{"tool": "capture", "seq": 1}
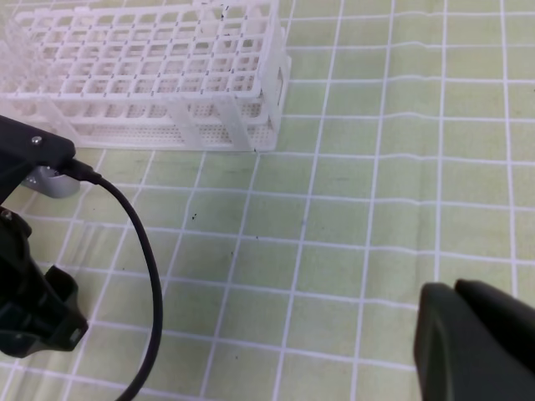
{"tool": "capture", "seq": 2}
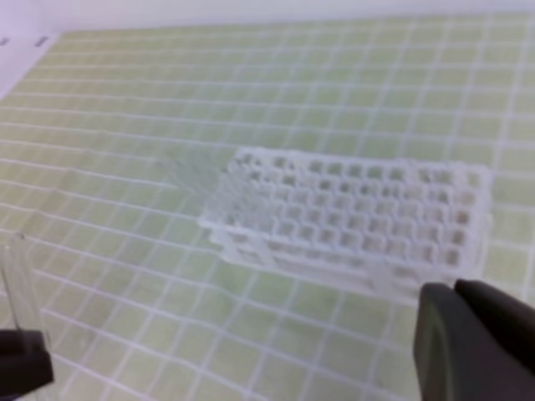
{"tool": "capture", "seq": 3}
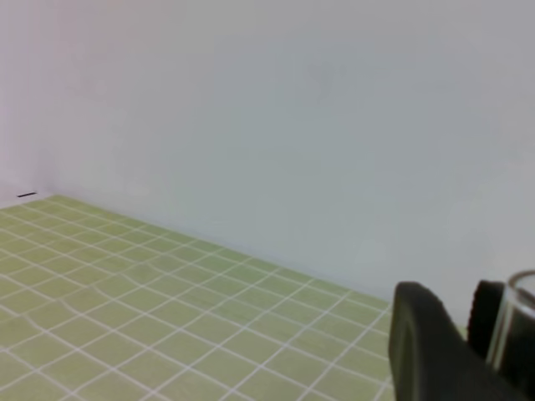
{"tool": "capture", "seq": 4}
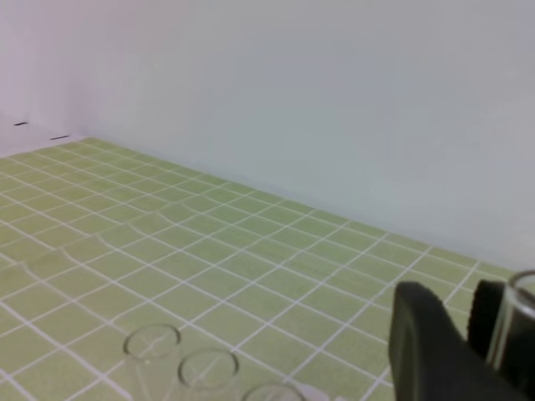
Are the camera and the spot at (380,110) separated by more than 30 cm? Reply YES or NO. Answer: YES
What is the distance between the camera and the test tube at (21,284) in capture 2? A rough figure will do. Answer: 63 cm
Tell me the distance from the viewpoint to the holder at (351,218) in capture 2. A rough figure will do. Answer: 44 cm
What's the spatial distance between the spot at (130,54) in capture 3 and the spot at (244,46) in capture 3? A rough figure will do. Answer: 20 cm
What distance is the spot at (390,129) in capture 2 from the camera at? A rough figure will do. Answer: 58 cm
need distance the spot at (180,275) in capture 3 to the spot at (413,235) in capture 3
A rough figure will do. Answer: 27 cm
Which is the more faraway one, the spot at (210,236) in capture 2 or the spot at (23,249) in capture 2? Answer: The spot at (23,249) in capture 2
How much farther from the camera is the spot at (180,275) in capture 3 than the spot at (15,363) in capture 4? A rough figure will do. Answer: 25 cm
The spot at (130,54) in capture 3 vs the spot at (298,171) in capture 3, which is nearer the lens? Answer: The spot at (298,171) in capture 3
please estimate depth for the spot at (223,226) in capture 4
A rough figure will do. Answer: 56 cm
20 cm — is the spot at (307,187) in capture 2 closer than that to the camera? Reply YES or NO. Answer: NO
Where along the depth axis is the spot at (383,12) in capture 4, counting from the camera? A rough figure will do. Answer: 51 cm
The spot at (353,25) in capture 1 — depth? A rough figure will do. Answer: 47 cm
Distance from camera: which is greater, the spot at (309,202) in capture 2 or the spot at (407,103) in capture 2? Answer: The spot at (407,103) in capture 2
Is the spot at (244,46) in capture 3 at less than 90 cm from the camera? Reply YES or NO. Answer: YES
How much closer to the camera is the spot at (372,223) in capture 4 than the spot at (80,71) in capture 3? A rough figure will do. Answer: 19 cm
